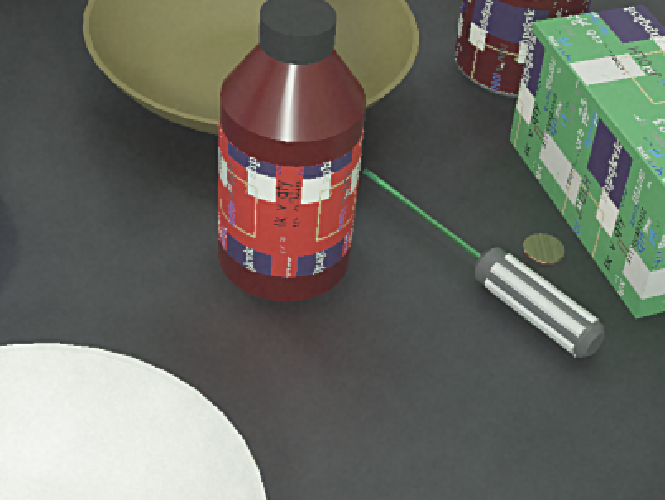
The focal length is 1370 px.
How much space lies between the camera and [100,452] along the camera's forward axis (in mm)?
510

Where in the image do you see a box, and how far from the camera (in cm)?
(637, 153), 57.7 cm

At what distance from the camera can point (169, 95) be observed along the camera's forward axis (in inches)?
27.36

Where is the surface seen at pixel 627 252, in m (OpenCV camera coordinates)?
(0.131, 0.001, 0.601)

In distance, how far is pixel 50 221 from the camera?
62.7cm

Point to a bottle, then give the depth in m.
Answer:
[290, 156], 0.544 m

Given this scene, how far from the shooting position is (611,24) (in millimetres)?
647

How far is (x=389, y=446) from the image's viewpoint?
0.545 metres

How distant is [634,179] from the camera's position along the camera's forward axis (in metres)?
0.584

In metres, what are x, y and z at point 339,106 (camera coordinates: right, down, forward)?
(0.003, -0.057, 0.544)

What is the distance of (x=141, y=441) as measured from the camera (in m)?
0.506

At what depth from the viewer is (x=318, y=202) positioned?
0.564 m

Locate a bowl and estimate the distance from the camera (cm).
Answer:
(212, 20), 74.2 cm
